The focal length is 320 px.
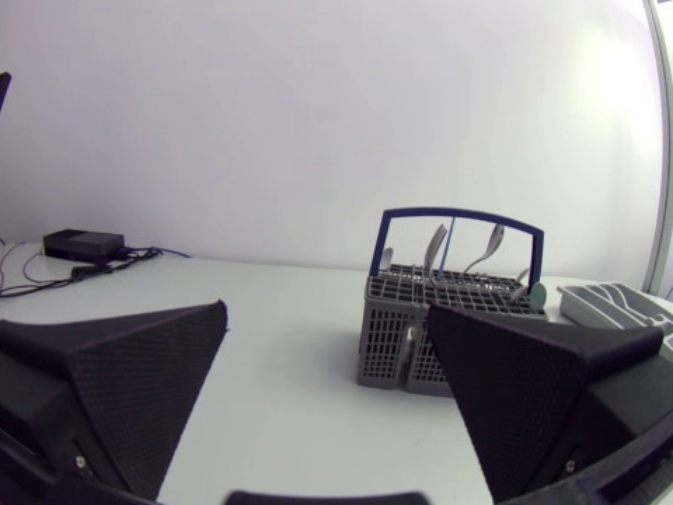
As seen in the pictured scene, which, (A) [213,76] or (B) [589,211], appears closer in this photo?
(A) [213,76]

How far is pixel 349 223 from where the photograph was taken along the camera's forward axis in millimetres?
794

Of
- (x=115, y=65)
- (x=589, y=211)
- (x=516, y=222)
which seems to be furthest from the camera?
(x=589, y=211)

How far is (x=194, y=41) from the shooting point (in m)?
0.641

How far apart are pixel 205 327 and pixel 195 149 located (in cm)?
76.4

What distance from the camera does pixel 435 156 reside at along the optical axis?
0.761 metres

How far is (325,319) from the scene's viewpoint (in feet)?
1.772

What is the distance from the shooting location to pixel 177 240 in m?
0.779

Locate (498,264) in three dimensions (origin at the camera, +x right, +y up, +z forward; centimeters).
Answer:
(48.0, -4.2, 85.7)

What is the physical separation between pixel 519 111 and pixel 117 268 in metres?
1.141

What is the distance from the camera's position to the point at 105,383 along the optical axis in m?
0.045

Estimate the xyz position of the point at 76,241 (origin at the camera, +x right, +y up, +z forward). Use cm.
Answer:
(-65.9, 1.2, 60.9)

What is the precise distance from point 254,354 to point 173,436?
1.195 feet

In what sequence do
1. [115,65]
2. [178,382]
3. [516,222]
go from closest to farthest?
[178,382] < [516,222] < [115,65]

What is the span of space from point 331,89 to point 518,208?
619 millimetres

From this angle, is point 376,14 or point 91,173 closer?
point 376,14

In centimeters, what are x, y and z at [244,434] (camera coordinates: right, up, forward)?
(-8.8, -18.2, 26.9)

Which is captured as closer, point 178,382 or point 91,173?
point 178,382

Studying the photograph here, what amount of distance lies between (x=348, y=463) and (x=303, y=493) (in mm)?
54

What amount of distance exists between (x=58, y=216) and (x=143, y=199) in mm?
376

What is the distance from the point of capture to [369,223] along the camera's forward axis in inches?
31.37

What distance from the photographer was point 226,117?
704mm

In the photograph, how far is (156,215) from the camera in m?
0.757
